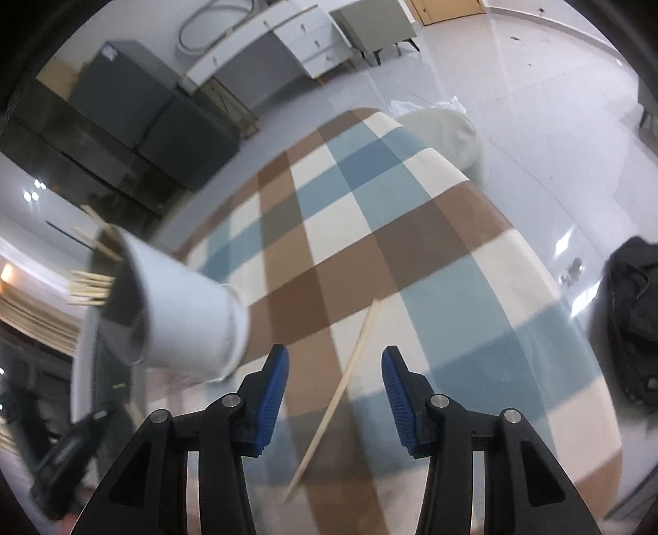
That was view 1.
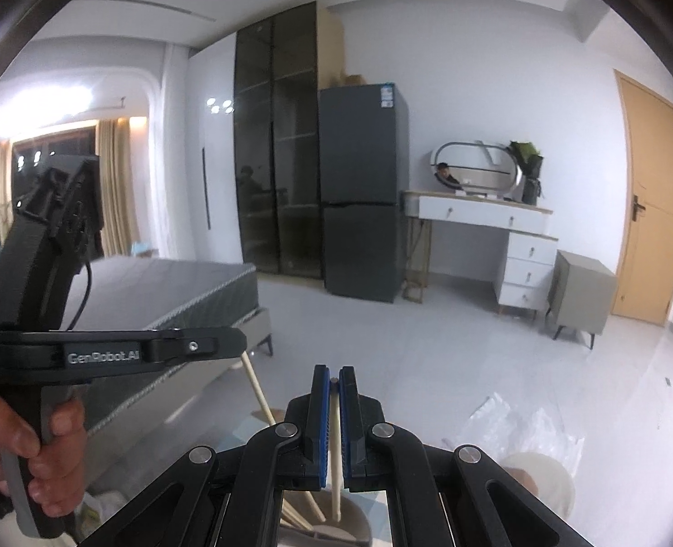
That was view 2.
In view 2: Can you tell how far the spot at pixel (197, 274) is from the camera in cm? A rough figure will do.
110

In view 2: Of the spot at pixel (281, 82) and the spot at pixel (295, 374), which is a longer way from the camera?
spot at pixel (281, 82)

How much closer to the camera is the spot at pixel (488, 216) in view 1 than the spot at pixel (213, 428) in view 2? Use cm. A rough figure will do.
65

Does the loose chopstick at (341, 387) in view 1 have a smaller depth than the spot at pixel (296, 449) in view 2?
no

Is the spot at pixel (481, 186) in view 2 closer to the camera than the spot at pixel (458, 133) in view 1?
no

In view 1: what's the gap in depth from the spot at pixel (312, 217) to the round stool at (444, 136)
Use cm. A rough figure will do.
16

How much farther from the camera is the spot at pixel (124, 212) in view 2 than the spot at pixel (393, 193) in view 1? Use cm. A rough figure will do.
301

